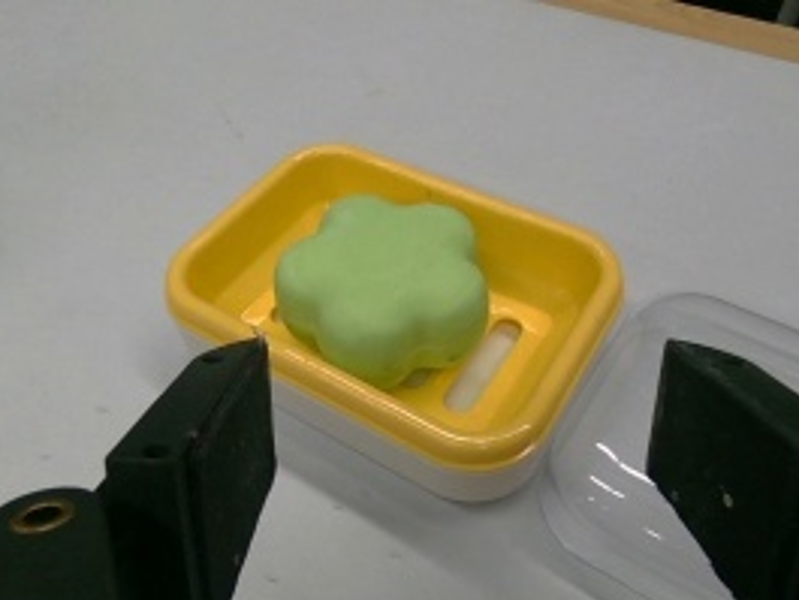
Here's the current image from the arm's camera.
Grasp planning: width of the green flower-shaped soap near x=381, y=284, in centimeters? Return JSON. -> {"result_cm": 6.2}
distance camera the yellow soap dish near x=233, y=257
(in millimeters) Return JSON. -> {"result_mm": 226}
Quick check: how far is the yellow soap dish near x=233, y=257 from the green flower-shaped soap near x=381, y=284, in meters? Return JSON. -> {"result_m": 0.067}
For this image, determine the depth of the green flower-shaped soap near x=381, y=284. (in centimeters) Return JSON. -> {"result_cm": 18.6}
